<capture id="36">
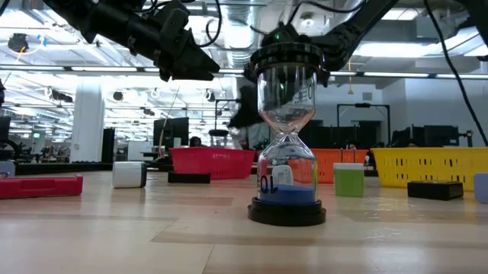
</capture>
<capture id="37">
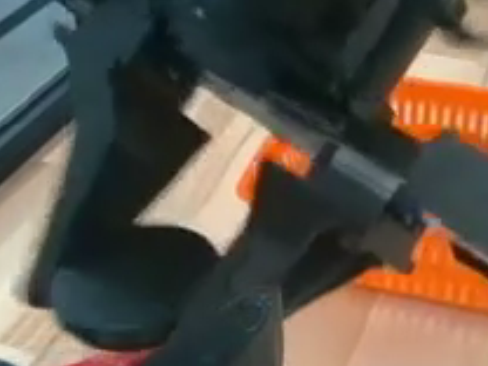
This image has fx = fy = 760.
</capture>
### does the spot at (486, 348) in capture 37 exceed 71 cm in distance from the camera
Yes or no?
no

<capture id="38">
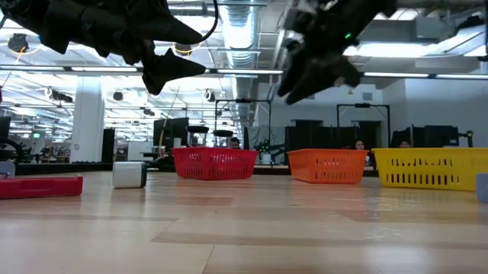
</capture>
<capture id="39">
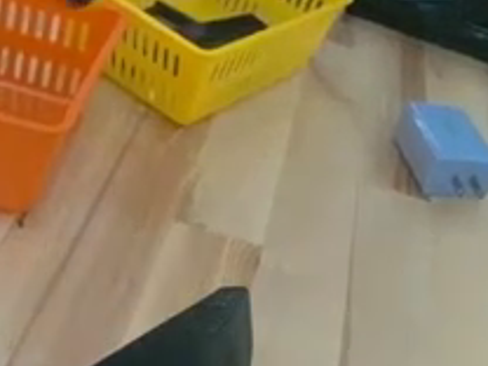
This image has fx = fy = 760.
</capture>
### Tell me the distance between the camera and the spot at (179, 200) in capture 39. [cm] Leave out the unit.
37.8

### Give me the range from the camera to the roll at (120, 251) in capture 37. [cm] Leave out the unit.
23.1

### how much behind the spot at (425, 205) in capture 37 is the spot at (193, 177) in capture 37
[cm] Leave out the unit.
27.7

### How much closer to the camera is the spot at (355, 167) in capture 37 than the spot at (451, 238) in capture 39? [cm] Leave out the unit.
23.1

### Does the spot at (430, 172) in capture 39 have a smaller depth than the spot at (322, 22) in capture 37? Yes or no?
no

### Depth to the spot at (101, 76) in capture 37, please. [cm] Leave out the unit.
21.5

